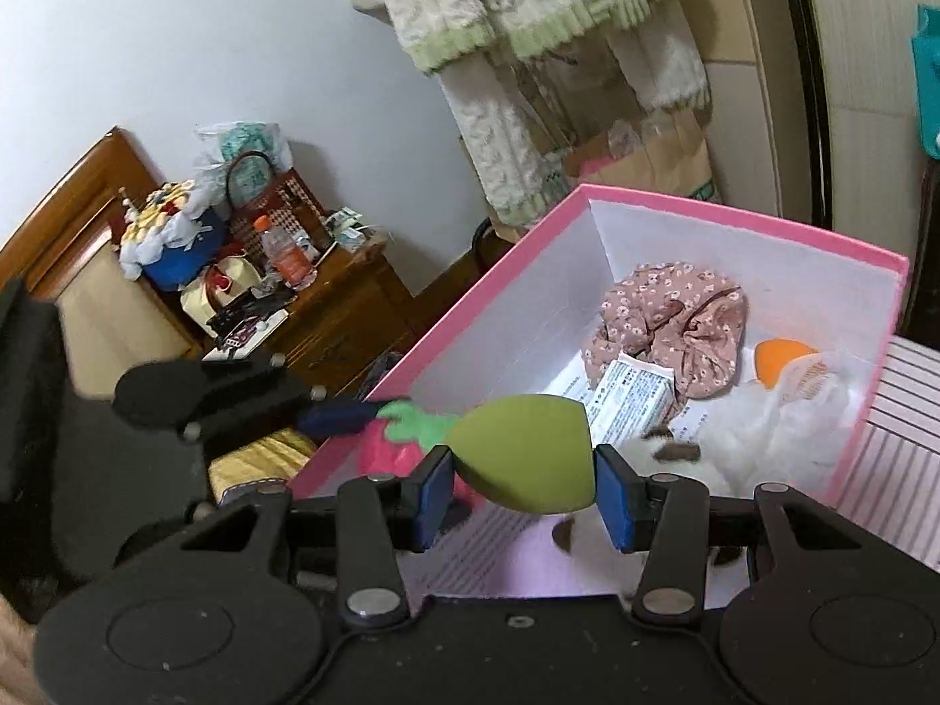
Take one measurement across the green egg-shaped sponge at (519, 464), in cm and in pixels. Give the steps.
True span: about 3.5 cm
Edges: (514, 395), (524, 511)
Span in the image = sqrt((524 - 514)^2 + (511 - 395)^2) = 116 px
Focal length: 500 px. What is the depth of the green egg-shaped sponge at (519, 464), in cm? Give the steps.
Distance from the camera = focal length * true span / span in the image = 500 * 3.5 / 116 = 15.1 cm
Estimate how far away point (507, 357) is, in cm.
30.8
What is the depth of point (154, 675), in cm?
3.4
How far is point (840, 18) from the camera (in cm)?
57.1
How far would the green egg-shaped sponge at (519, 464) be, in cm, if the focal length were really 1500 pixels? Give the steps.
Distance from the camera = focal length * true span / span in the image = 1500 * 3.5 / 116 = 45.3 cm
